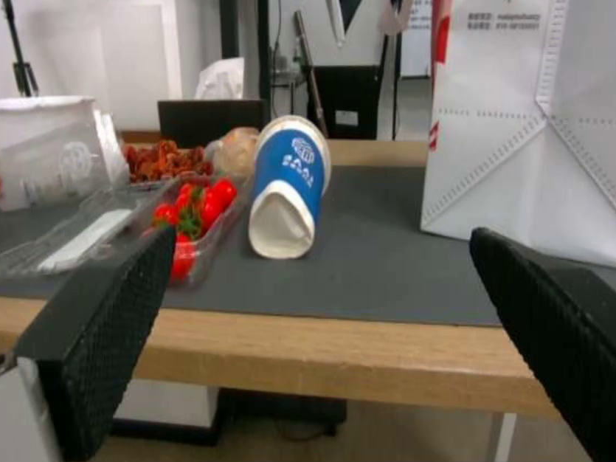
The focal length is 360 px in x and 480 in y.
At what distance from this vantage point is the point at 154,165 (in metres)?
0.511

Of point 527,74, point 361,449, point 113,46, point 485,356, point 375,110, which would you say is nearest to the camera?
point 485,356

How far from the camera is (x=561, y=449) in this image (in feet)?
3.686

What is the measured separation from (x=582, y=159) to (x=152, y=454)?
1171mm

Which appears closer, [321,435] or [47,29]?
[47,29]

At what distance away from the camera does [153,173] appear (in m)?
0.497

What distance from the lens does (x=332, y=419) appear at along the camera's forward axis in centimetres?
114.0

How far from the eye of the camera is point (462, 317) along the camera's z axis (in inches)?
9.85

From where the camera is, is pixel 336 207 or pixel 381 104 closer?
pixel 336 207

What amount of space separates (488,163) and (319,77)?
8.196ft

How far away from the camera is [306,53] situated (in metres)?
2.581

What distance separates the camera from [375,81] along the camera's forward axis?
2665 millimetres

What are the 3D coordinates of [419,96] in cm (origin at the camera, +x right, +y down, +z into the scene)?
(84.5, -77.0, 273.2)

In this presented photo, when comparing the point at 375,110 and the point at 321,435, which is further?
the point at 375,110

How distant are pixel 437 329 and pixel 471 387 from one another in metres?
0.038

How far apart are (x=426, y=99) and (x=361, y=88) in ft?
1.639

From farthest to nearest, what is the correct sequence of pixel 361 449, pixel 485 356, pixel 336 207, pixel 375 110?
pixel 375 110, pixel 361 449, pixel 336 207, pixel 485 356

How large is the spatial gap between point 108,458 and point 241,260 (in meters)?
1.039

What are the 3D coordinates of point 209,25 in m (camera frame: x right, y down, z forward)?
(-0.270, -0.420, 0.946)

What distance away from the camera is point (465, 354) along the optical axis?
0.722ft

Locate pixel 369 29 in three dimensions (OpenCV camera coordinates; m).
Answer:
(0.445, -1.090, 2.563)

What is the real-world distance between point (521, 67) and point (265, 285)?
26.0 cm

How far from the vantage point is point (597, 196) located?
30.8cm
